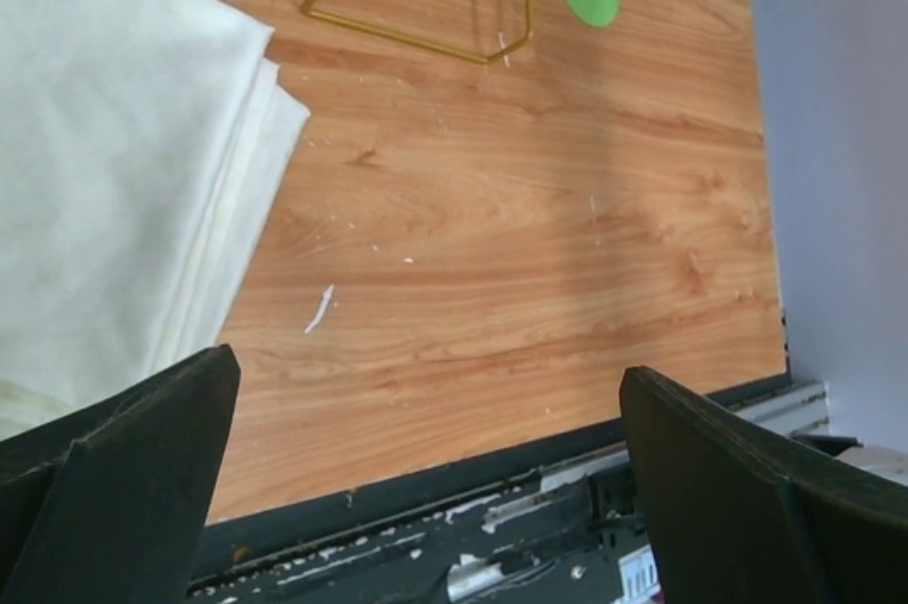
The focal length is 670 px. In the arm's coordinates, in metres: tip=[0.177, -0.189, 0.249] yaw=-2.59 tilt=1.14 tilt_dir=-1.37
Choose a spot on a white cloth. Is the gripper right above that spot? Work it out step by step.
White cloth: pixel (89, 126)
Spot straight below the gripper: (158, 378)
Offset right in the image ≈ -0.046 m
Offset up in the image ≈ 0.119 m
Image right, in the arm's axes = (cos(yaw), sin(yaw)) = (cos(-2.59), sin(-2.59)) = (-0.852, -0.524)
Image up, in the arm's axes = (-sin(yaw), cos(yaw)) = (0.524, -0.852)
Move = offset right × image right + offset up × image up = -0.046 × (-0.852, -0.524) + 0.119 × (0.524, -0.852) = (0.102, -0.077) m
Target = tip + move = (0.177, -0.189) + (0.102, -0.077) = (0.279, -0.266) m
Distance to move = √(0.102² + (-0.077)²) = 0.128 m
Lined up (within 0.02 m)? 0.128 ≥ 0.02, so no
